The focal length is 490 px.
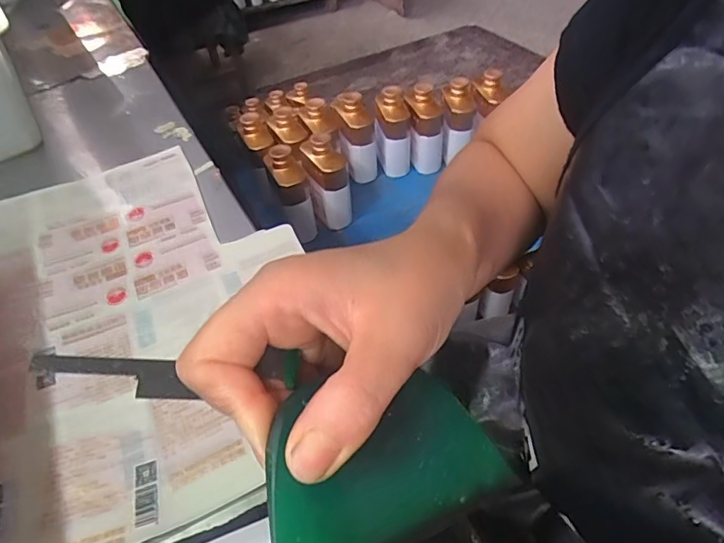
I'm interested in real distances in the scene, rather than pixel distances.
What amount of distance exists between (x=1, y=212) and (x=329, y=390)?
513 mm

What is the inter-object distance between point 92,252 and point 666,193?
0.453 metres

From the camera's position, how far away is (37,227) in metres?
0.474

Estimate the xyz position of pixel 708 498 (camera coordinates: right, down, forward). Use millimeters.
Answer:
(114, 74, 159)

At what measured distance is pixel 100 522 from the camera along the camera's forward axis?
0.287 meters

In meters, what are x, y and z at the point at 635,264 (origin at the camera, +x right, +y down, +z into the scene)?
(0.108, -0.003, 0.192)

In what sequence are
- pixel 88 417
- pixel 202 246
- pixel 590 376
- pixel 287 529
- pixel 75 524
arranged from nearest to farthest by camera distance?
pixel 287 529 < pixel 590 376 < pixel 75 524 < pixel 88 417 < pixel 202 246

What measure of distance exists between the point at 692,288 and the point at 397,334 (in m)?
0.106

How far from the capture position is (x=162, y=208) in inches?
18.91

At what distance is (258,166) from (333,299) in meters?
0.836

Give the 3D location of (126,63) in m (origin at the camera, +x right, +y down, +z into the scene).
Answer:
(-0.350, -0.309, 0.721)

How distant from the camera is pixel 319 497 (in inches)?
5.64

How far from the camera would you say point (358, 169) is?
3.347 ft

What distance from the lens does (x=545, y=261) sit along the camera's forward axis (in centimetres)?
26.1

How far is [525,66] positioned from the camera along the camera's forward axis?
1.712 meters

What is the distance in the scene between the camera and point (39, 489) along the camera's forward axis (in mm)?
303

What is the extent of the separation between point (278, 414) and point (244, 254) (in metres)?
0.286

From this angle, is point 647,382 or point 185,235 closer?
point 647,382

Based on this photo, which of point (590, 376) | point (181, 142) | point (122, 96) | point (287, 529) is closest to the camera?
point (287, 529)

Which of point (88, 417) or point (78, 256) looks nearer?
point (88, 417)

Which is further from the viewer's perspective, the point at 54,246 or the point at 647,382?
the point at 54,246

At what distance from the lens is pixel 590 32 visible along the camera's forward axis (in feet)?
0.847

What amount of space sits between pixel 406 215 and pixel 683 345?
84.6 centimetres
